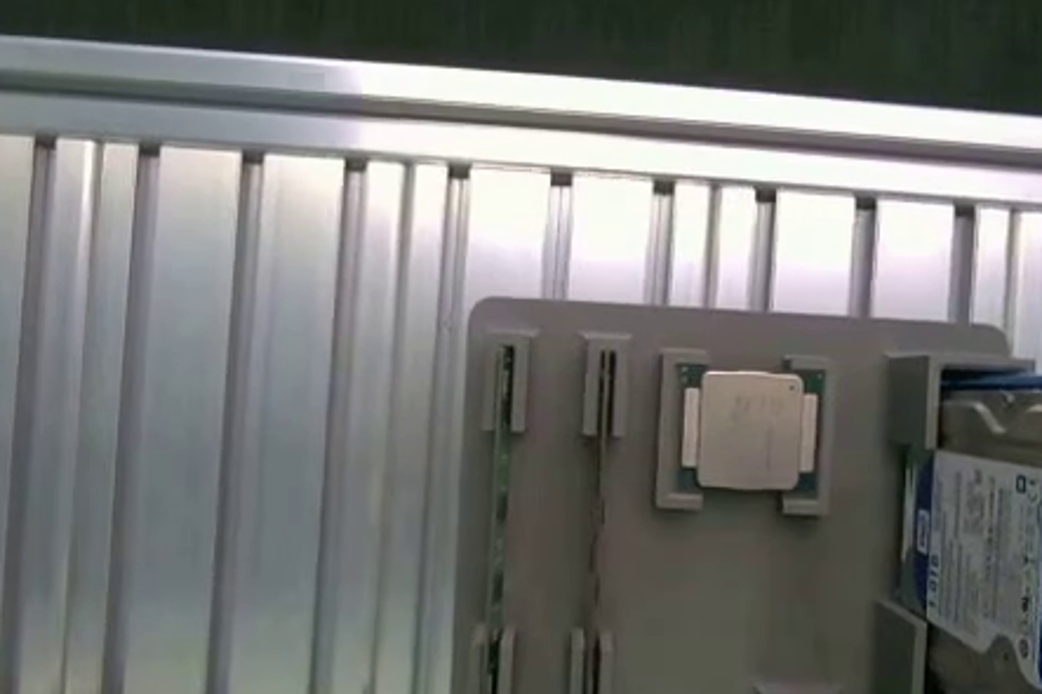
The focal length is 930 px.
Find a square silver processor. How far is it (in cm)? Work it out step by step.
Pixel: (746, 408)
Opposite edges: (750, 372), (750, 490)
Apparent size = 490 - 372 = 118 px
Physical size ≈ 4.3 cm
Depth = focal length × physical size / apparent size = 930 × 4.3 / 118 = 33.9 cm
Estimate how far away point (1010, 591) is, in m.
0.27
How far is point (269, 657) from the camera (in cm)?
35.4
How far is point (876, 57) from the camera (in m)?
1.22
